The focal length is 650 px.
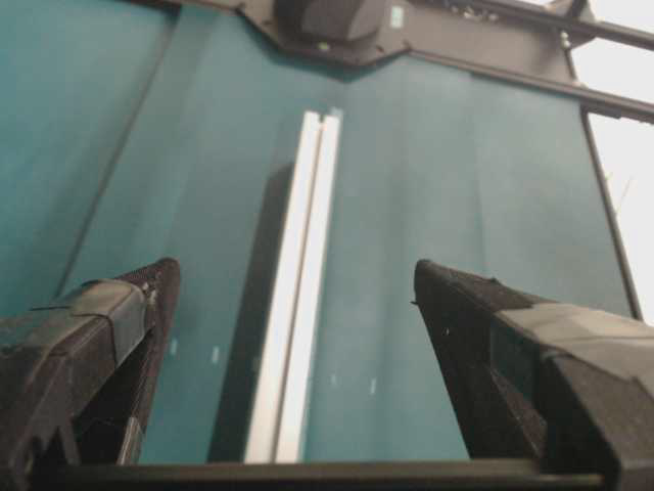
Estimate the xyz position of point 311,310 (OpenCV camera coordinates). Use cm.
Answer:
(-0.3, 5.0, 47.5)

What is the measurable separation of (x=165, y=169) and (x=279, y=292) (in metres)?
0.164

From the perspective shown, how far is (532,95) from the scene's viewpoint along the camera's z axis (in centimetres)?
75.9

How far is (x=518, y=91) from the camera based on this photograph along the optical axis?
75.7 centimetres

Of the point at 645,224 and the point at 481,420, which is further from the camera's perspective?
the point at 645,224

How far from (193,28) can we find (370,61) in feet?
0.637

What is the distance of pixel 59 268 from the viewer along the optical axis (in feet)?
1.572

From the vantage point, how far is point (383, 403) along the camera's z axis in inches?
18.19

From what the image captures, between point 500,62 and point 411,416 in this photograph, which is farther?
point 500,62

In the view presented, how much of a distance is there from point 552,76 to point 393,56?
0.686 ft

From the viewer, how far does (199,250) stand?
0.513 meters

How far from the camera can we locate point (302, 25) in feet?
2.285

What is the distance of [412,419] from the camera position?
458 mm

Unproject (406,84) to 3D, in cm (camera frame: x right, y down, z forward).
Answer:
(10.0, -17.2, 71.4)

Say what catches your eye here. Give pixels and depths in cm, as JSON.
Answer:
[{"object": "rail", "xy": [297, 318], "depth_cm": 46.5}]

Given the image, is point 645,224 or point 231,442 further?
point 645,224

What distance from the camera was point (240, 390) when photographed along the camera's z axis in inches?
17.53

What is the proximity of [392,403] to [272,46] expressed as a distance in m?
0.417
